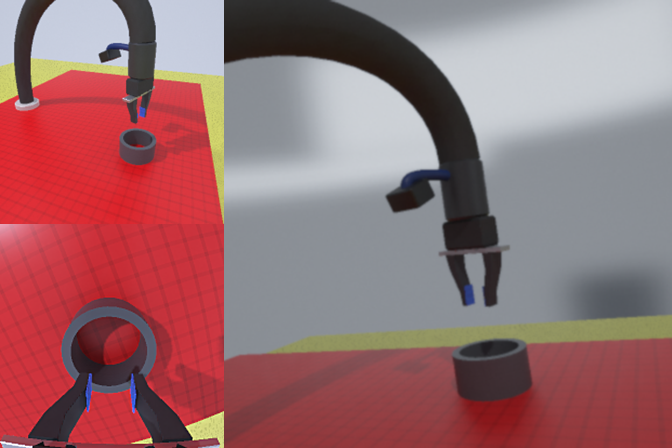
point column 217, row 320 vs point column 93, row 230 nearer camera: point column 93, row 230
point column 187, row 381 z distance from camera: 28 centimeters
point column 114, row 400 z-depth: 28 centimeters
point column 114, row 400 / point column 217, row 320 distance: 18 centimeters
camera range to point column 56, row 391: 28 centimeters
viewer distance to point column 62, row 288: 23 centimeters
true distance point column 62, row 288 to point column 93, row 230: 7 centimeters
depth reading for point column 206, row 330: 25 centimeters
